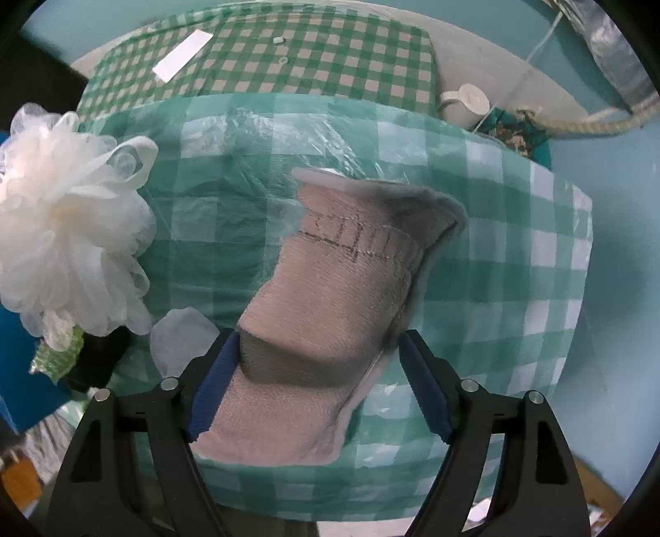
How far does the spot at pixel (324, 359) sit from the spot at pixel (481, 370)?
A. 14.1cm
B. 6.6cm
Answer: A
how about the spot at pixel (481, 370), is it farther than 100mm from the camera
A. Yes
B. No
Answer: A
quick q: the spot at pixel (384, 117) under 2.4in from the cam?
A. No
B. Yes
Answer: A
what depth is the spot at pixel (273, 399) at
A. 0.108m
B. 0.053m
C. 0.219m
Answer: A
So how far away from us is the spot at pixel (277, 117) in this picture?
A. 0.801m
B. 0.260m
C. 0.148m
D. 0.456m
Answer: C
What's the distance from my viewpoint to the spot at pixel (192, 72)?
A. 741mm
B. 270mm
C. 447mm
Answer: C
